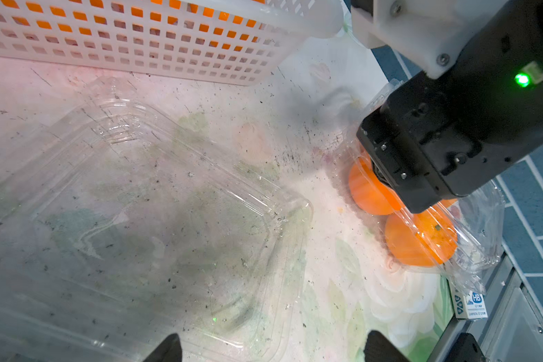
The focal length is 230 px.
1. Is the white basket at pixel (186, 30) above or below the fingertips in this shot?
The white basket at pixel (186, 30) appears above the fingertips in the shot.
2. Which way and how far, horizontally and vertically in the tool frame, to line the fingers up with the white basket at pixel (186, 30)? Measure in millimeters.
You'd move 65 mm left and 117 mm up.
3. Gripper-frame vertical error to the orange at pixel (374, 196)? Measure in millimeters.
It's 21 mm down in the gripper's frame.
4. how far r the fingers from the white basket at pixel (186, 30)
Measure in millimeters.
Approximately 199 mm.
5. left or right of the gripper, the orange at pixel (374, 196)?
I'd say right.
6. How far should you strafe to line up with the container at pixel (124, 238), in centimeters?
11.2 cm left.
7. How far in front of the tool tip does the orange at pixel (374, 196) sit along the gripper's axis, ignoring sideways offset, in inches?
The orange at pixel (374, 196) is 6.5 in ahead.
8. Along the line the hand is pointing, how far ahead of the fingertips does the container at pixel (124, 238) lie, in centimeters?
8.1 cm more.
